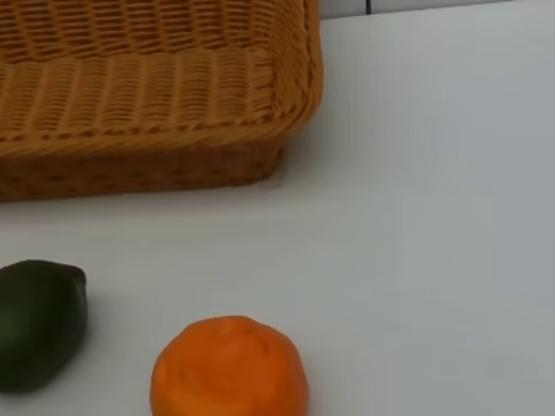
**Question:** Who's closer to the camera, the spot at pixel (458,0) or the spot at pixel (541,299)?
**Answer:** spot at pixel (541,299)

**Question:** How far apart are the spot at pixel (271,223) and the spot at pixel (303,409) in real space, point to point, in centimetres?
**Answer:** 16.3

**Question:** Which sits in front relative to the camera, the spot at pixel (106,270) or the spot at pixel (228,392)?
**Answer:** spot at pixel (228,392)

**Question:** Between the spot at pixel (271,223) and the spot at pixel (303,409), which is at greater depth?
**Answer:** spot at pixel (271,223)

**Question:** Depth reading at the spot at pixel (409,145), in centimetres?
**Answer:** 58.2

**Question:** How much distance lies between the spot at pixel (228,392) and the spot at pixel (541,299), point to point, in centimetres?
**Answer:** 19.5

